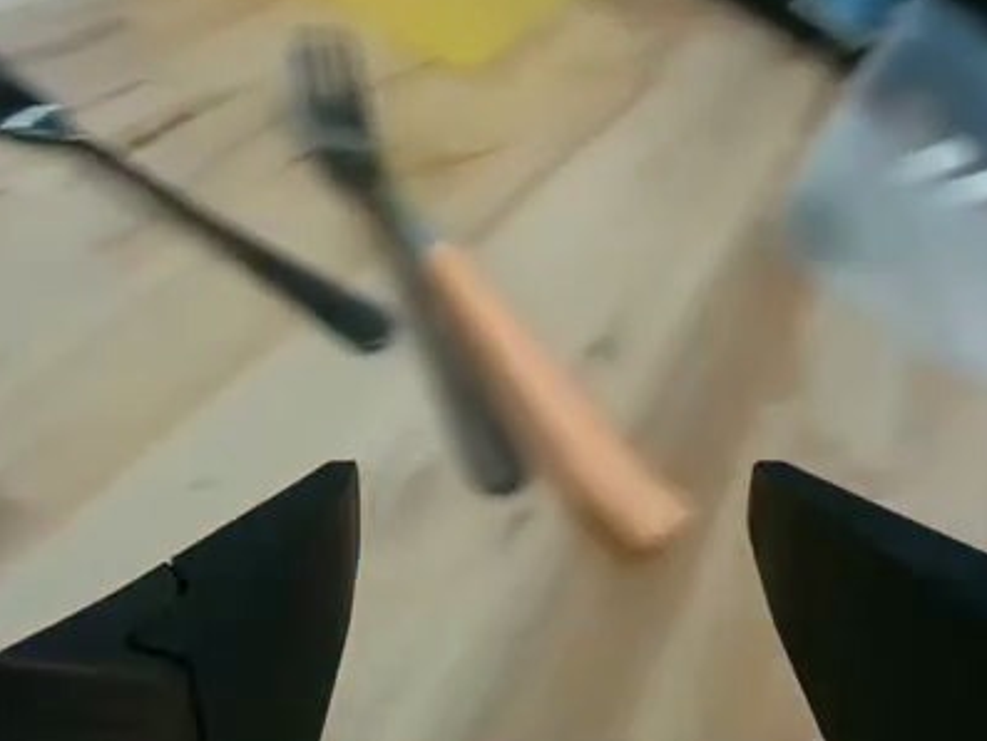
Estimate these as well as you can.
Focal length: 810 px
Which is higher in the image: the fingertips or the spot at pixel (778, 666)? The fingertips
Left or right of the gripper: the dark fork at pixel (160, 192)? Left
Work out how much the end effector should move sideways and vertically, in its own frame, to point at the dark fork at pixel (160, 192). Left by 10.5 centimetres, then up by 2.1 centimetres
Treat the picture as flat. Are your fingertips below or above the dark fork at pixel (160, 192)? Below
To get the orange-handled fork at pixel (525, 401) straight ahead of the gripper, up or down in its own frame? Down
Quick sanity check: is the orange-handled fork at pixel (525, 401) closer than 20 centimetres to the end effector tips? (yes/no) Yes
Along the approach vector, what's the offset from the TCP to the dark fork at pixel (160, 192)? 14.0 centimetres
